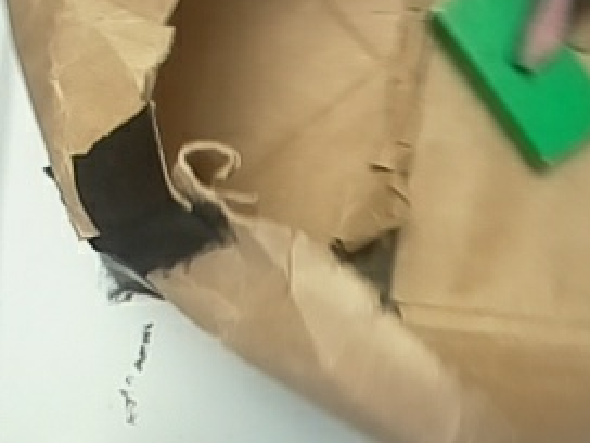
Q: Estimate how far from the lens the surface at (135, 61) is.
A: 130 millimeters
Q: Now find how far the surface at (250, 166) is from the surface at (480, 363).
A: 100 millimeters
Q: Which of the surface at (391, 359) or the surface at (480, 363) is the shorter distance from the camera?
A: the surface at (391, 359)
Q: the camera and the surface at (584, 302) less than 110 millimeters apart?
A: no
